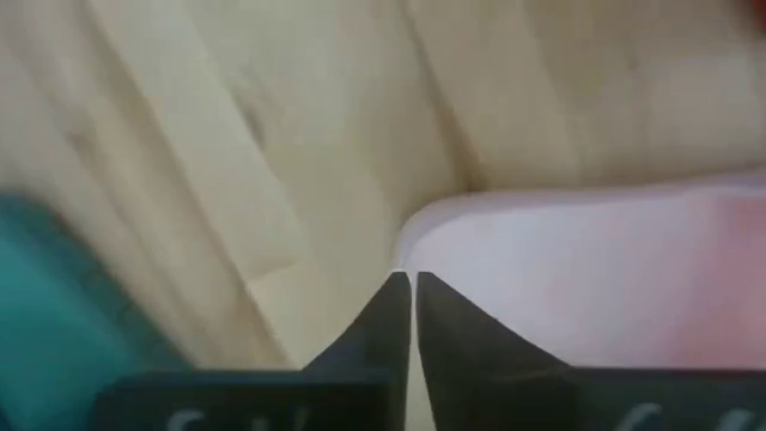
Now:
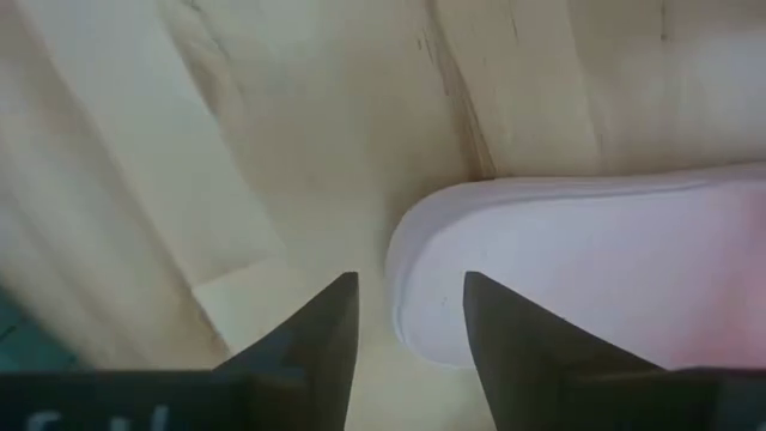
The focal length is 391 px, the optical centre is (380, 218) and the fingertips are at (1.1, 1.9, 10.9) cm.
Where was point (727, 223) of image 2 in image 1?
[698, 226]
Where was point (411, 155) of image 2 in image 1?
[412, 174]
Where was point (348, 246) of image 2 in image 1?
[364, 246]
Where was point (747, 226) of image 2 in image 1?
[720, 229]
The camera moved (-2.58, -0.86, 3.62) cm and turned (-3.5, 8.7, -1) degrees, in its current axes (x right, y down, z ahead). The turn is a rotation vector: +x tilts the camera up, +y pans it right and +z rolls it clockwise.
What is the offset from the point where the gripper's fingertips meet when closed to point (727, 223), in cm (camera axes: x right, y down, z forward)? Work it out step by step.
Match in image 1: (698, 226)
Lens distortion: small
With the camera's turn undone = (698, 226) rotated by (3.5, -8.7, 1) degrees = (610, 207)
Disparity in x = 610 - 727 = -117 px
Pixels from centre = 610 - 380 = 230 px
Depth = (focal length * move right - pixels from centre * move ahead) / disparity = (391 * (-2.58) - 230 * 3.62) / (-117) = (-1008.78 - 832.6) / (-117) = -1841.38 / (-117) = 15.7 cm
Right of the camera ~ 14.1 cm
Down from the camera ~ 0.2 cm
Offset = (right, down, depth) - fingertips = (14.1, 0.2, 15.7) - (1.1, 1.9, 10.9) = (13.0, -1.7, 4.8) cm
Between the fingers? no
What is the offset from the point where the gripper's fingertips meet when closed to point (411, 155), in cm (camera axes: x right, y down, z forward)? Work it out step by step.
Match in image 1: (412, 174)
Lens distortion: small
With the camera's turn undone = (412, 174) rotated by (3.5, -8.7, 1) degrees = (353, 150)
Disparity in x = 353 - 411 = -58 px
Pixels from centre = 353 - 380 = -27 px
Depth = (focal length * move right - pixels from centre * move ahead) / disparity = (391 * (-2.58) - (-27) * 3.62) / (-58) = (-1008.78 - (-97.74)) / (-58) = -911.04 / (-58) = 15.7 cm
Right of the camera = (x - centre x) * depth / focal length = (411 - 380) * 15.7 / 391 = 1.2 cm
Down from the camera = (y - centre y) * depth / focal length = (155 - 218) * 15.7 / 391 = -2.5 cm
Offset = (right, down, depth) - fingertips = (1.2, -2.5, 15.7) - (1.1, 1.9, 10.9) = (0.1, -4.4, 4.8) cm
Between the fingers? no
